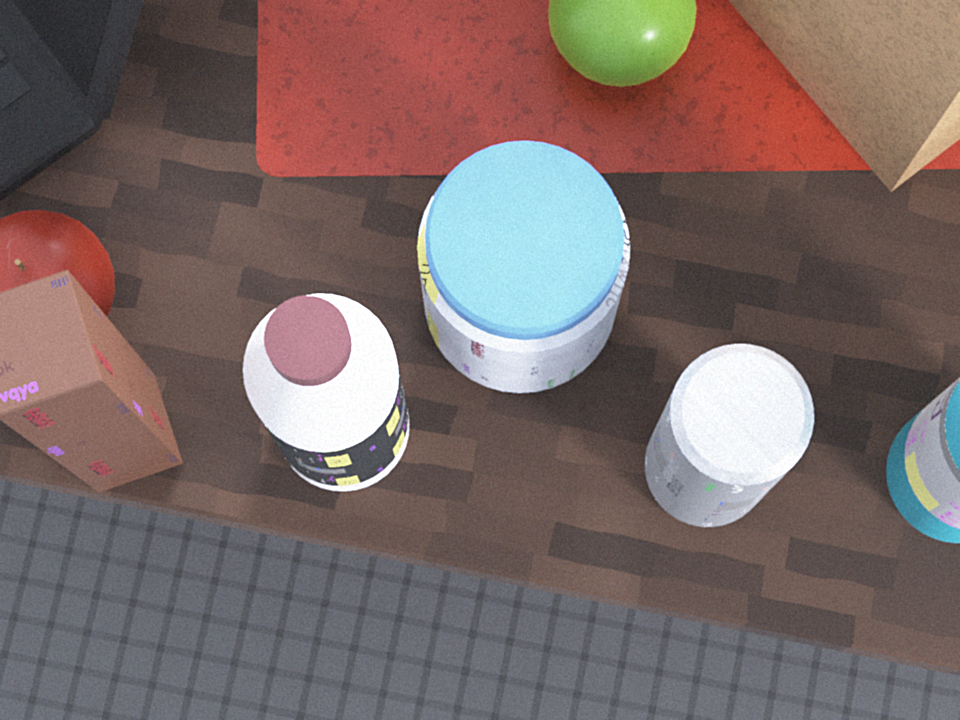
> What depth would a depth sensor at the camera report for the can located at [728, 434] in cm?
74.2 cm.
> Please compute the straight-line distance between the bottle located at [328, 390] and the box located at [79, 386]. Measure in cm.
8.9 cm.
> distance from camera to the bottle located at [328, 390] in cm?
72.5 cm.
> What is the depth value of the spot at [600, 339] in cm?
84.3 cm.
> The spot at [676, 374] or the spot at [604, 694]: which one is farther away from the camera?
The spot at [604, 694].
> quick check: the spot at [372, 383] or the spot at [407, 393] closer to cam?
The spot at [372, 383].
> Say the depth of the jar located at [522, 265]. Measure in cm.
77.9 cm.
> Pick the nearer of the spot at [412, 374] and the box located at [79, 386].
The box located at [79, 386].
